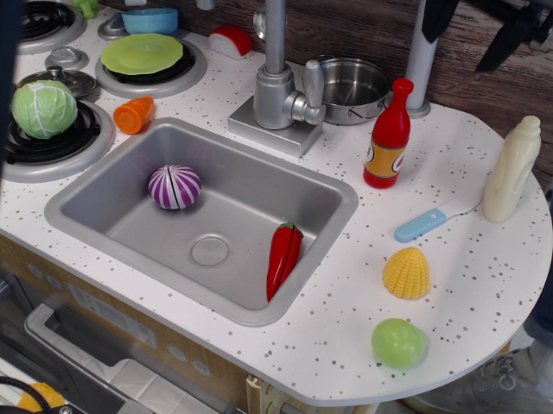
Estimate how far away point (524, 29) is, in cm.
35.2
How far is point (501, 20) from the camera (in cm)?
36.7
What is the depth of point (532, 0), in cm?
34.1
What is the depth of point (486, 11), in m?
0.371
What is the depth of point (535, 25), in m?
0.355
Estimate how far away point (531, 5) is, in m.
0.354
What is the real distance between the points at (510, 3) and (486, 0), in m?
0.016
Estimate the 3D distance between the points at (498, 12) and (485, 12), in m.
0.010
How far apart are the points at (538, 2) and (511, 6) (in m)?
0.025
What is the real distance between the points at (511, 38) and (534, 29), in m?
0.015
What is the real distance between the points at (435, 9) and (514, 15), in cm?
5.5
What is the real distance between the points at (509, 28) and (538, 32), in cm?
2.0
